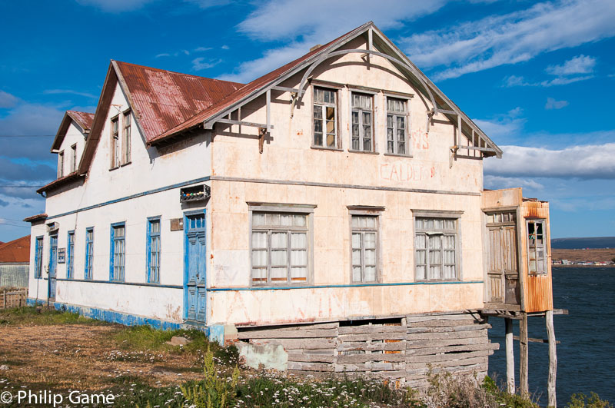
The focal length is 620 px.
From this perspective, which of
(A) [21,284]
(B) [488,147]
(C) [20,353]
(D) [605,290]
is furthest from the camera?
(D) [605,290]

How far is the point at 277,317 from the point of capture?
14797mm

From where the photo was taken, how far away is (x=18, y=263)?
37.7m

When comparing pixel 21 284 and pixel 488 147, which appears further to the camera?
pixel 21 284

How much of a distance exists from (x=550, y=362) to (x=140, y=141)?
1344 cm

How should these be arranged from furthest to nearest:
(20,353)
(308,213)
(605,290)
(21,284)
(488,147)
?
(605,290) → (21,284) → (488,147) → (308,213) → (20,353)

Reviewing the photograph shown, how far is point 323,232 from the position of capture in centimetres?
1576

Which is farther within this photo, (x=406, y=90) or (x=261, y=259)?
(x=406, y=90)

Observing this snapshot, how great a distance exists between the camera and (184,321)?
1518 cm

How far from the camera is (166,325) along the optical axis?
1576 centimetres

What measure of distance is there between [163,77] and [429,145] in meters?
8.63

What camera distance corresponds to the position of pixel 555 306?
54531 mm

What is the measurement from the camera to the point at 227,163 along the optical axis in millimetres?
14500

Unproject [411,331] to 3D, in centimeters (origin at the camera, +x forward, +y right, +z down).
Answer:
(1678, 282, 346)

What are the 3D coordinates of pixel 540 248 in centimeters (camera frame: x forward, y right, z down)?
(1731, 650, 125)

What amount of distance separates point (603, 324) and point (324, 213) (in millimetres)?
36349

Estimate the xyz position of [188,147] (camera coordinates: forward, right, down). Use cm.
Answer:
(1537, -295, -139)

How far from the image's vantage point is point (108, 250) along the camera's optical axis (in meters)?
20.0

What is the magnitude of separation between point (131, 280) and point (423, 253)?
8.56 metres

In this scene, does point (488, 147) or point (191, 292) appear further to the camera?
point (488, 147)

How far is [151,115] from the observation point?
1777 centimetres

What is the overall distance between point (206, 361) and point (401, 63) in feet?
35.9

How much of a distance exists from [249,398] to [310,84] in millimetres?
8863
